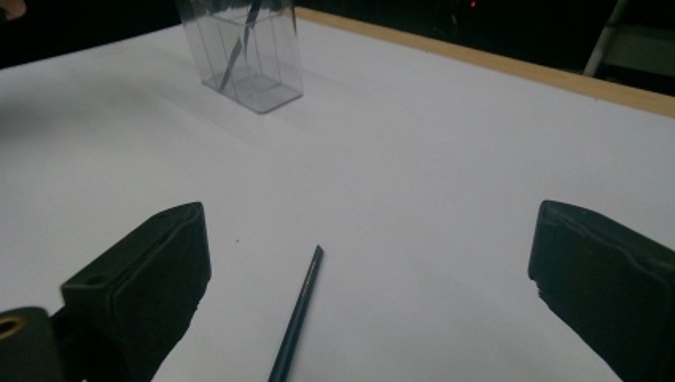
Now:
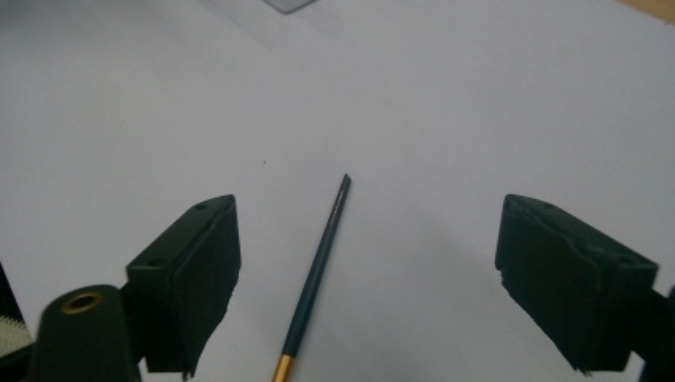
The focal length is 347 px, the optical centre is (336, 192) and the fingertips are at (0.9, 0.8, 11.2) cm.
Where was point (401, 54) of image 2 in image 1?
[370, 140]
